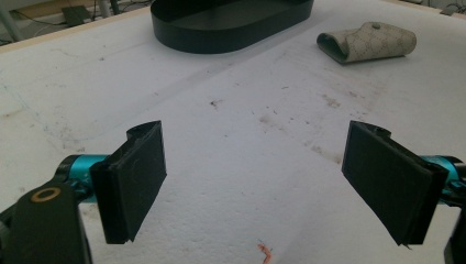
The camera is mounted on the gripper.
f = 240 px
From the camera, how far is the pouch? I'd say 29.6 centimeters.
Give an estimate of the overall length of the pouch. Probably 12.2 centimeters.
